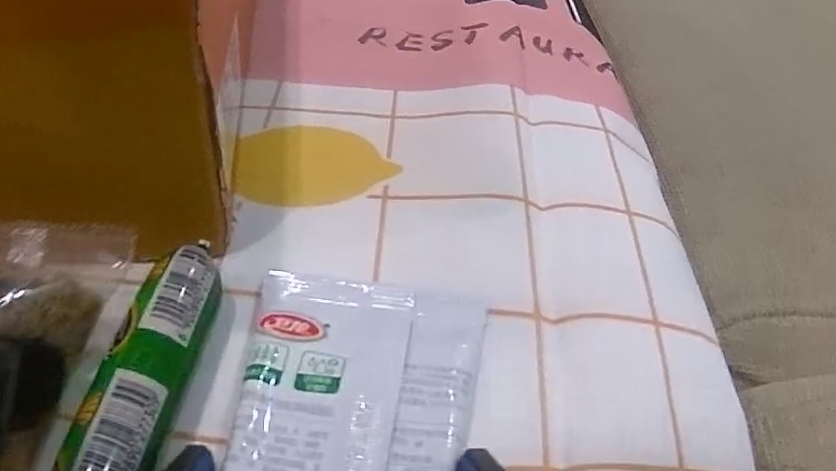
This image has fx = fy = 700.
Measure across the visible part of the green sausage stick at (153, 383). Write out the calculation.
Physical size ≈ 2.0 cm
Edges: (104, 362), (181, 395)
Apparent size = √((181 − 104)² + (395 − 362)²) = 84 px
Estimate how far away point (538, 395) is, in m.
0.18
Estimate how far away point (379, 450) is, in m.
0.16
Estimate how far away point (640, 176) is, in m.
0.25
